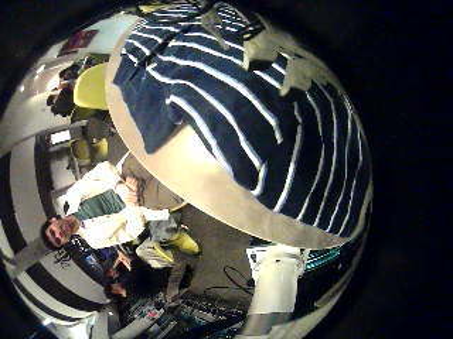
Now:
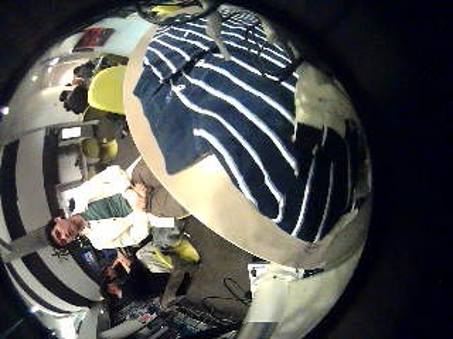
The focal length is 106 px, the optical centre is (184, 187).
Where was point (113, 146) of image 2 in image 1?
[104, 145]
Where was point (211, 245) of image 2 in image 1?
[209, 234]
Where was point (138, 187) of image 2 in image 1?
[128, 181]
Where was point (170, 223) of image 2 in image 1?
[165, 215]
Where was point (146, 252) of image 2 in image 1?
[146, 248]
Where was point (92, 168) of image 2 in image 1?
[84, 170]
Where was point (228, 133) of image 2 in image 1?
[199, 96]
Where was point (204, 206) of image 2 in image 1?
[185, 182]
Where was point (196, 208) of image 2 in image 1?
[177, 185]
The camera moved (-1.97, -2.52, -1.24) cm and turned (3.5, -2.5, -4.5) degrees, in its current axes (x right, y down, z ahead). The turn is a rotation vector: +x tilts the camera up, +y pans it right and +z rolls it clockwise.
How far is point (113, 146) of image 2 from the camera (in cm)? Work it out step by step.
Match in image 1: (104, 145)
Lens distortion: too large to triangulate
Estimated depth ≈ 212.5 cm
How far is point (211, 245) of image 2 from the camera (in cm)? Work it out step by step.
Match in image 1: (209, 234)
Lens distortion: too large to triangulate
Estimated depth ≈ 113.8 cm
